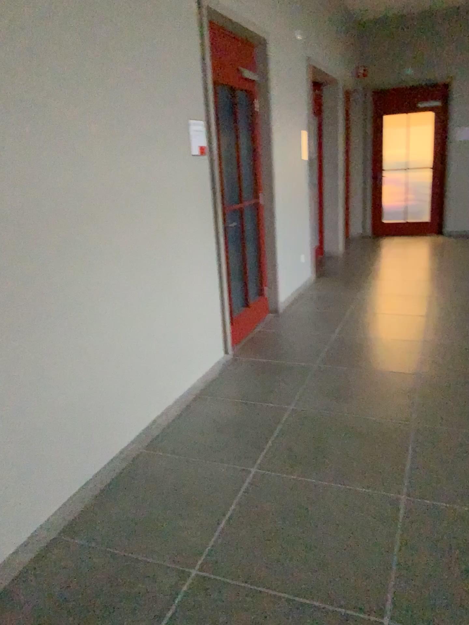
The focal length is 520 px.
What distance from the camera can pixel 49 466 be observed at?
2.17m

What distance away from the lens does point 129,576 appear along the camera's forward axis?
6.26 ft

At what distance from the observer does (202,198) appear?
11.4 feet

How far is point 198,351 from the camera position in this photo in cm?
351

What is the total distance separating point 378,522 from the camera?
2.11 metres

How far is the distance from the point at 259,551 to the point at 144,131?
210 cm

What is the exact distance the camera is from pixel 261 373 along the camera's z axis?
364 centimetres

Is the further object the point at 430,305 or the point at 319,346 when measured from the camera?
the point at 430,305

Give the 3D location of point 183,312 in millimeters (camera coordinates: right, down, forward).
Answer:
(-317, 43, 3273)

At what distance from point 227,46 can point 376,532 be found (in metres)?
3.44

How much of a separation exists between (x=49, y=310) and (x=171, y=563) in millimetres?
1105

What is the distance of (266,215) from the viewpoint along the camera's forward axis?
15.6 ft

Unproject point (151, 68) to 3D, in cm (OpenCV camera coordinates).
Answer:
(-44, -128, 278)

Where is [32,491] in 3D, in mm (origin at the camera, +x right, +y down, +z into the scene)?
(-808, 742, 2076)

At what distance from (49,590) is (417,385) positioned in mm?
2396

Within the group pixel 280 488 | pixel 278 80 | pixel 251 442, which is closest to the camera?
pixel 280 488

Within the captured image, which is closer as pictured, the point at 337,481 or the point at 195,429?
the point at 337,481

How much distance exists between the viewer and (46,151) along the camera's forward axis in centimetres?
207

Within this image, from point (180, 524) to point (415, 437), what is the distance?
4.34ft

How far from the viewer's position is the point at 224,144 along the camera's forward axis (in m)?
3.99

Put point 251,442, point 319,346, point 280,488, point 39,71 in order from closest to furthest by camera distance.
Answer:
point 39,71 < point 280,488 < point 251,442 < point 319,346

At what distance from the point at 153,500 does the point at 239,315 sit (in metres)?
2.20
